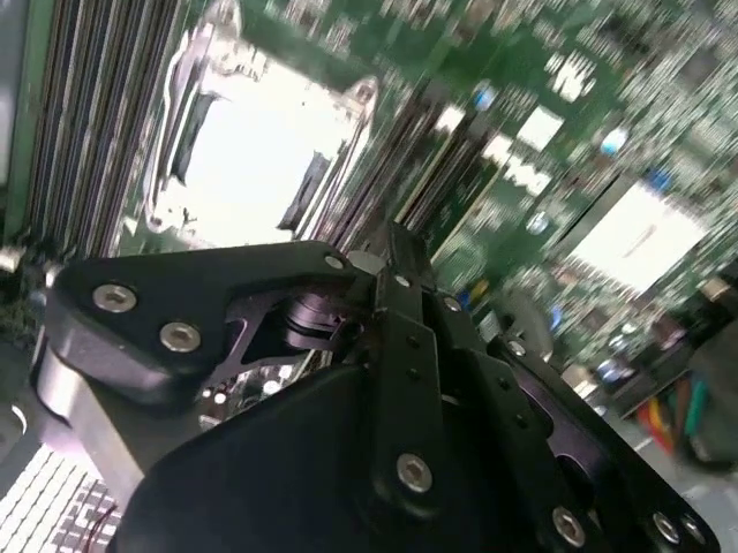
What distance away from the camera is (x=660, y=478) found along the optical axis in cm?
9.5

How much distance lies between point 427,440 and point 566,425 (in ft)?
0.165

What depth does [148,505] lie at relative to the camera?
0.052 m

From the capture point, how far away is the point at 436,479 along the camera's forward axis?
6.5 centimetres

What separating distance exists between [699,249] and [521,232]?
0.274 ft

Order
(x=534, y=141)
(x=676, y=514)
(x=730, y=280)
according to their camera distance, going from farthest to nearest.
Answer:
(x=730, y=280), (x=534, y=141), (x=676, y=514)

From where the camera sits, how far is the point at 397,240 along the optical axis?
0.509ft

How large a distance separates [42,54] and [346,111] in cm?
11.4

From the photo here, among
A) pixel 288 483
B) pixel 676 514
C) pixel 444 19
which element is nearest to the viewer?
pixel 288 483

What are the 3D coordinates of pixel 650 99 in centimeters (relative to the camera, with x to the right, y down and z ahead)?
(10.8, -6.6, 17.2)

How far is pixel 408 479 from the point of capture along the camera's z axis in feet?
0.208

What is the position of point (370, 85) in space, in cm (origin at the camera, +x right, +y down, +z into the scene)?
(0.1, -7.0, 17.1)

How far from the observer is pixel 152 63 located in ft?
0.548

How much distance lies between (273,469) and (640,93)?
0.185 m

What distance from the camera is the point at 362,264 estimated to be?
0.137m

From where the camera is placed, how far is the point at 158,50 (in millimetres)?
164

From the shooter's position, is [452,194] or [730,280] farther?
[730,280]

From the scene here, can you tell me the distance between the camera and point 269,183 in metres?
0.187

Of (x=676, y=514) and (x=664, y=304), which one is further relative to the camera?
(x=664, y=304)

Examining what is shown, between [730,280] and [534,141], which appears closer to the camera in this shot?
[534,141]

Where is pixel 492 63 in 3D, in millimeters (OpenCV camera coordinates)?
(46, -77, 167)

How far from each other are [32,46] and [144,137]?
4.6 cm

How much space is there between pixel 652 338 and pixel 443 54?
0.180m
